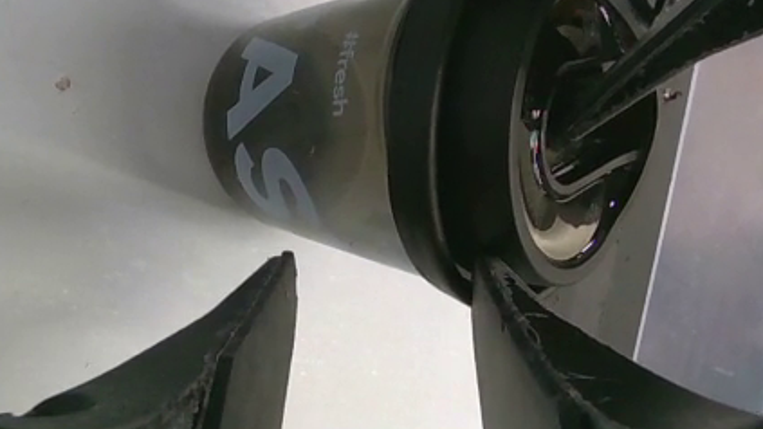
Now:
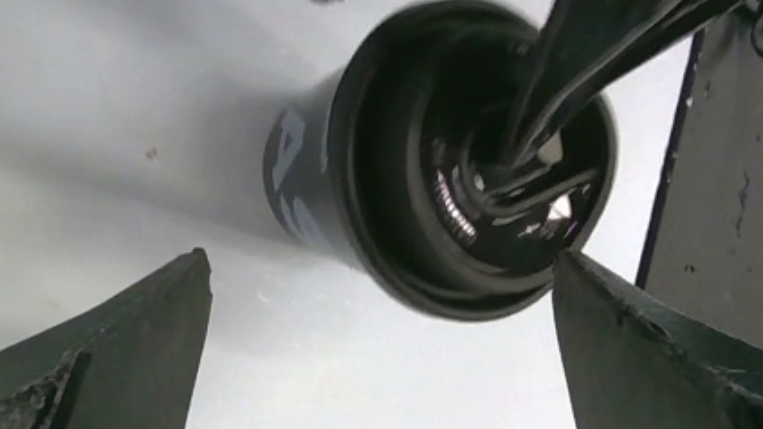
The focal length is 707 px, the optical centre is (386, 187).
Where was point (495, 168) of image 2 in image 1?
[568, 139]
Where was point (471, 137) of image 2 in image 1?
[551, 99]
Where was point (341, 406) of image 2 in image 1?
hidden
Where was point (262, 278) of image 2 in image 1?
[190, 254]
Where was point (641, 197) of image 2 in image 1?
hidden
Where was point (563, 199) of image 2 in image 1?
moved
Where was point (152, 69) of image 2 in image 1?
out of view
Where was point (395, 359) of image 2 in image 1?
[326, 351]
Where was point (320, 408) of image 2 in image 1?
hidden
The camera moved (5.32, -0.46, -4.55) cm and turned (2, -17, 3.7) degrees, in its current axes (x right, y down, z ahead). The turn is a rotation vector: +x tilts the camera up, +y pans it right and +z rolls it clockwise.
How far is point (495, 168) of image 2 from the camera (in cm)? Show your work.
Match in image 1: (568, 139)
Lens distortion: small
Without the rotation = (568, 139) rotated by (-2, 17, -3.7) degrees = (814, 139)
Shift in x = 814 - 495 = 319 px
Pixels from centre = 814 - 386 = 428 px
Depth = (focal length * move right - pixels from centre * move ahead) / shift = (707 * 5.32 - 428 * (-4.55)) / 319 = (3761.24 - (-1947.4)) / 319 = 5708.64 / 319 = 17.9 cm
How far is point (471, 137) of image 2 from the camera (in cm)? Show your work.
Match in image 1: (551, 99)
Lens distortion: small
Without the rotation = (551, 99) rotated by (-2, 17, -3.7) degrees = (789, 96)
Shift in x = 789 - 471 = 318 px
Pixels from centre = 789 - 386 = 403 px
Depth = (focal length * move right - pixels from centre * move ahead) / shift = (707 * 5.32 - 403 * (-4.55)) / 318 = (3761.24 - (-1833.65)) / 318 = 5594.89 / 318 = 17.6 cm
